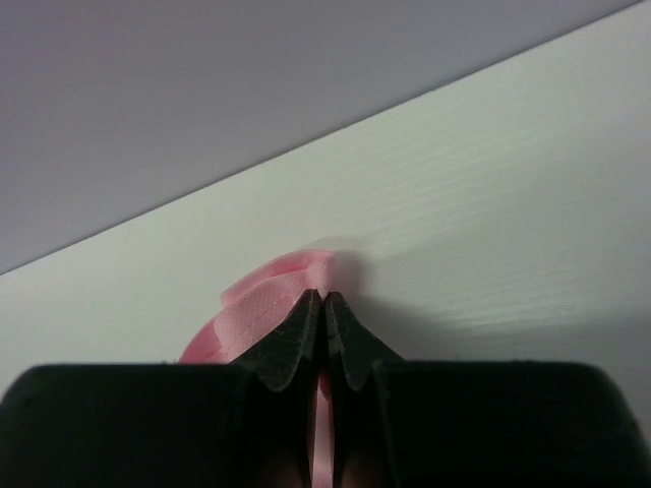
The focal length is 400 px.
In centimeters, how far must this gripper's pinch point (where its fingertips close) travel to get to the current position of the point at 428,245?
4.5

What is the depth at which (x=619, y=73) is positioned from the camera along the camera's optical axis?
11.1cm

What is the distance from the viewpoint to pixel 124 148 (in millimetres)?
175

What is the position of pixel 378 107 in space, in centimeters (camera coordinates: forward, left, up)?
(15.6, -2.2, 5.3)

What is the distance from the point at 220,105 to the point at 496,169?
10.1 cm

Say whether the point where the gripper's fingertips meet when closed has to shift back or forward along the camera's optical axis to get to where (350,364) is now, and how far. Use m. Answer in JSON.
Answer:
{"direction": "back", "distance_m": 0.071}

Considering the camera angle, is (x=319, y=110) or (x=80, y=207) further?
(x=80, y=207)

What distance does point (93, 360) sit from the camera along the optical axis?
0.789 feet

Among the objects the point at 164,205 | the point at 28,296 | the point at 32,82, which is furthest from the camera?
the point at 28,296

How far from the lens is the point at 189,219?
21.3cm

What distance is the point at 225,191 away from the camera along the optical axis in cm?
20.1

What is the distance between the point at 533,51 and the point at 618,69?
2.5 centimetres

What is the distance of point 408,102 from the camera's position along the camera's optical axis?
0.492 feet

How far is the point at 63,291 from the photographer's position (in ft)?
0.93

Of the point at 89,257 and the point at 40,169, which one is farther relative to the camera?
the point at 89,257

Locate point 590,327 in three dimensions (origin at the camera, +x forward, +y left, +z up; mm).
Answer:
(103, -69, -22)

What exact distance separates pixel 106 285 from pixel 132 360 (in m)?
0.06

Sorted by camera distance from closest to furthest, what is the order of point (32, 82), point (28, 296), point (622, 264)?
point (622, 264) → point (32, 82) → point (28, 296)

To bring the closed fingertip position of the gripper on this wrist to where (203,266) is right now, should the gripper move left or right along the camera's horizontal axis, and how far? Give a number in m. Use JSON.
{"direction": "left", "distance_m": 0.056}

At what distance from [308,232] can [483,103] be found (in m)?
0.08

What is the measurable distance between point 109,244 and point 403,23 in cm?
22.5

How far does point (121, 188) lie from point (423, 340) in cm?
17.3

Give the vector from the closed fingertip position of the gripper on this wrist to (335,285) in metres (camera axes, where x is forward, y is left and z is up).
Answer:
(0.002, -0.007, 0.003)

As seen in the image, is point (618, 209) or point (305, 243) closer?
point (618, 209)

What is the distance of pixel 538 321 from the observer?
0.360ft

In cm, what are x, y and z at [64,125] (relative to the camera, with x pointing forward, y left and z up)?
(15.7, 10.2, 4.6)

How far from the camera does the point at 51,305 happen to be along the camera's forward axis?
0.954 feet
